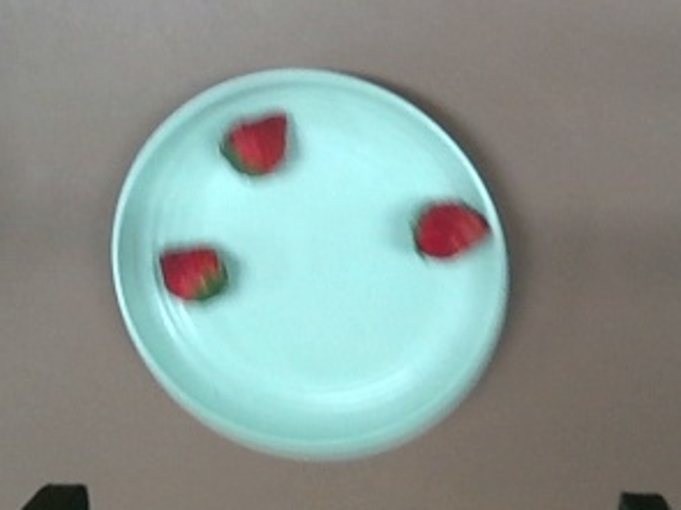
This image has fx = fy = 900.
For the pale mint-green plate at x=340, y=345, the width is 0.200 meters.
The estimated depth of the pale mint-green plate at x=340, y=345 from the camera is 0.477 meters.
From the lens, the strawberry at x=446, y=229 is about 0.435 meters away.
